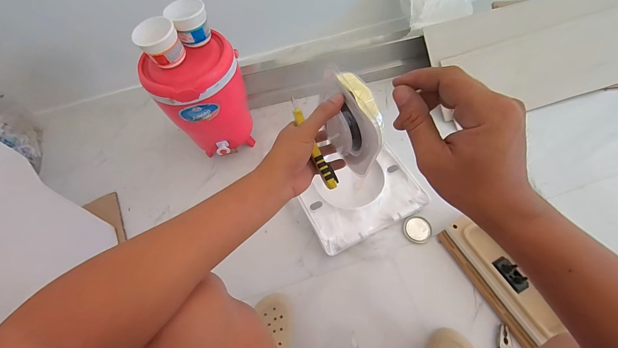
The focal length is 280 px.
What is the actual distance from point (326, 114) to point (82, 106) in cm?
120.0

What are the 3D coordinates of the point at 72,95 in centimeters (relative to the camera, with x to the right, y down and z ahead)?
(-93.0, -31.0, 108.6)

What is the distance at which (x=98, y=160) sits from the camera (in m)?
0.961

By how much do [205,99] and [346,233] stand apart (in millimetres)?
498

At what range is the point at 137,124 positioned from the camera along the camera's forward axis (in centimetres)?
103.6

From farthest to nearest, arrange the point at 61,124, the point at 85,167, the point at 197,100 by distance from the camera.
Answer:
the point at 61,124, the point at 85,167, the point at 197,100

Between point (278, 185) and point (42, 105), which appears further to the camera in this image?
point (42, 105)

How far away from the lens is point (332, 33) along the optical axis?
120.8 cm

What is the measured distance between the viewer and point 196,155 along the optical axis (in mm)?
969

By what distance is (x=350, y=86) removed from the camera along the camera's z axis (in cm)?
32.8

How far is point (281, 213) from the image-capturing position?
807 millimetres

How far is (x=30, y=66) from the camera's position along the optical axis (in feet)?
3.252

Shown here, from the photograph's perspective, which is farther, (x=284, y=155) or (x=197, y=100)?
(x=197, y=100)

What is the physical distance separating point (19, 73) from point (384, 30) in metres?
1.379

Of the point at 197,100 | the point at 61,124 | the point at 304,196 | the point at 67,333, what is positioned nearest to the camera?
the point at 67,333

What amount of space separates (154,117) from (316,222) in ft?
2.465

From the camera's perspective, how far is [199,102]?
0.667m

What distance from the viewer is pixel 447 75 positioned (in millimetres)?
202

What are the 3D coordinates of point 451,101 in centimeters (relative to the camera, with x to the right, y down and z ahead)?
(10.6, -5.4, 20.6)

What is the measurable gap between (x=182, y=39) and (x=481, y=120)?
0.682 m

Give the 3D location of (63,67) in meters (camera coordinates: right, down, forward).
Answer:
(-0.942, -0.410, 1.059)

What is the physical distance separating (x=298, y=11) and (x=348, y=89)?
1.013 meters

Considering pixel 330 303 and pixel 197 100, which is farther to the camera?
pixel 330 303
